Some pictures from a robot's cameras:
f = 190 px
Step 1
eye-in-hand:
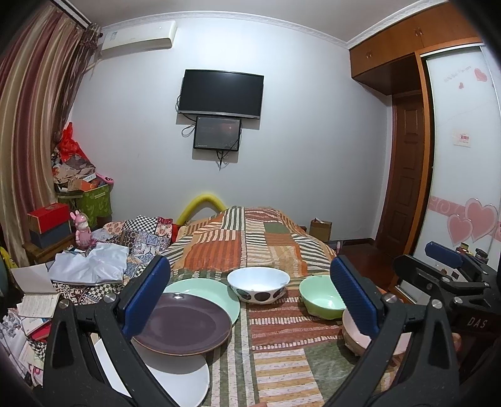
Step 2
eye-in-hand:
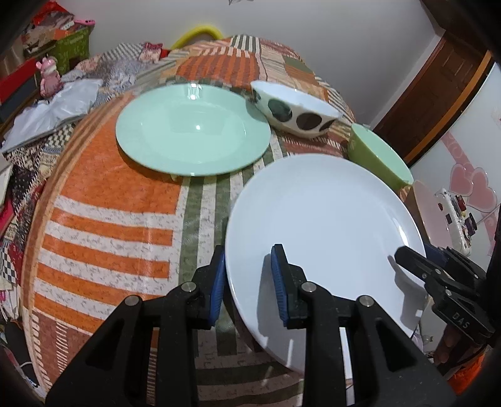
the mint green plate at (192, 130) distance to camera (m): 0.20
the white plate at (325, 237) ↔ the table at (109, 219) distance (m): 0.17
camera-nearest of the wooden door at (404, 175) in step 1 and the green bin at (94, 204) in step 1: green bin
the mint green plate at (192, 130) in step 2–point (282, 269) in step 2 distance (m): 0.18
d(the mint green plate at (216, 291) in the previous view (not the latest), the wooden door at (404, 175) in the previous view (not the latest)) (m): 2.31
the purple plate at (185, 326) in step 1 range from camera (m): 0.29
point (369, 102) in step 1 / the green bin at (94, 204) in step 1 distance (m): 3.07
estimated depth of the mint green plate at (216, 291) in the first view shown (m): 0.41
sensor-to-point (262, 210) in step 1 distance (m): 1.01
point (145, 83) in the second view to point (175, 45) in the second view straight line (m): 1.24
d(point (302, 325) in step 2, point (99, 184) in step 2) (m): 0.18
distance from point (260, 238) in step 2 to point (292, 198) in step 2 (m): 0.05
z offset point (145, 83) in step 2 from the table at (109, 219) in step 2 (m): 0.19
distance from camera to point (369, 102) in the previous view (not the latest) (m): 1.79
